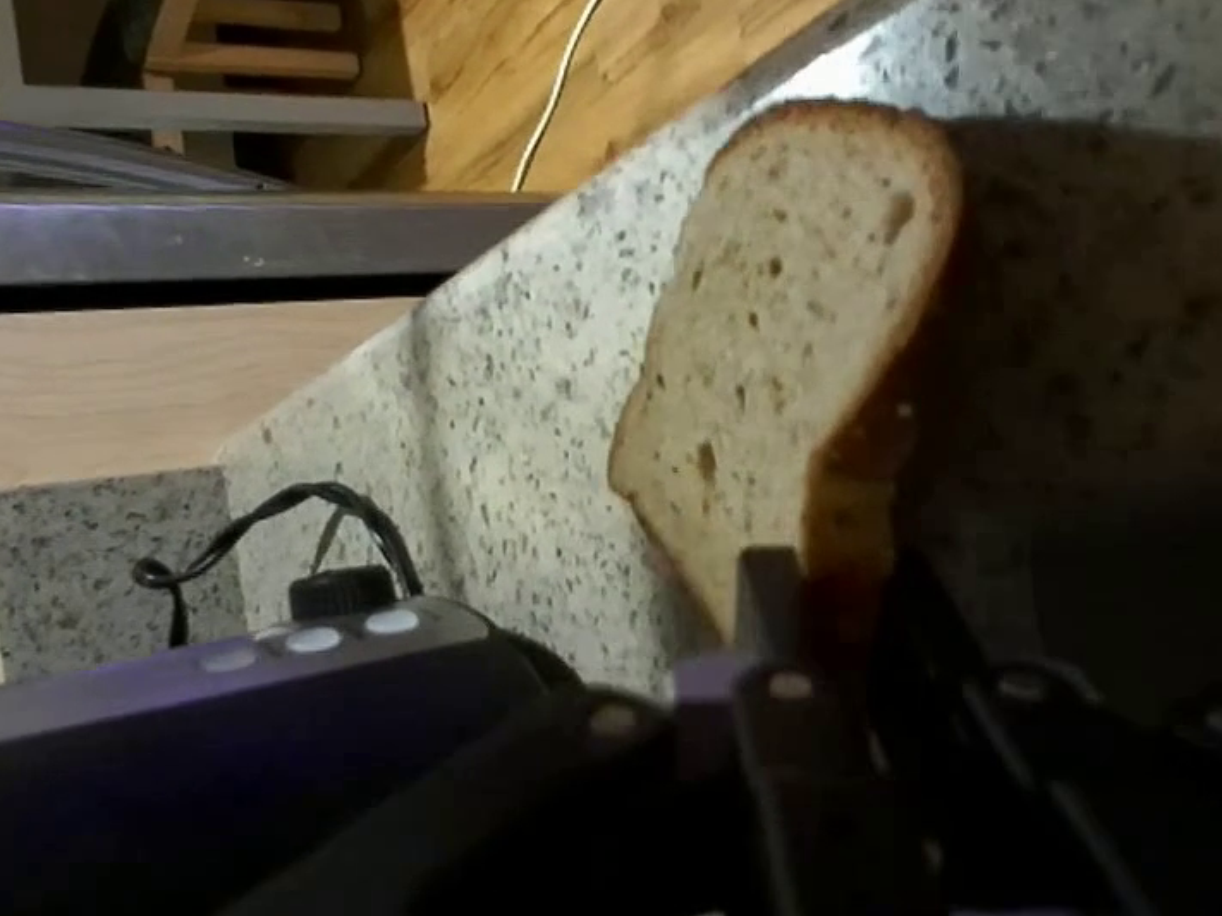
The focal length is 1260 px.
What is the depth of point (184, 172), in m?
0.71
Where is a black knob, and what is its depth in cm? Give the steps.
Location: (342, 592)
Endpoints: (289, 599), (392, 585)
Apparent size = √((392 − 289)² + (599 − 585)²) = 104 px
Actual size ≈ 2.6 cm
Depth = focal length × actual size ÷ apparent size = 1260 × 2.6 ÷ 104 = 31.5 cm
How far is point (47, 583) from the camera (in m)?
0.53
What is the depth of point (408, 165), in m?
2.41
